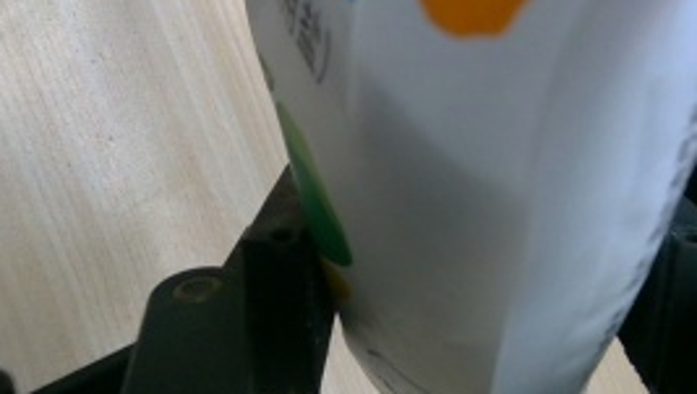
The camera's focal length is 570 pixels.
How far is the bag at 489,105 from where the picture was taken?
46 mm
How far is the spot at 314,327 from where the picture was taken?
78 mm
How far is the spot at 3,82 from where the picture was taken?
169 mm
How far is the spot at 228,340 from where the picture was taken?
63 mm
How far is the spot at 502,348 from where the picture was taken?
64 mm
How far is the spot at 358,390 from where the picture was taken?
227 mm
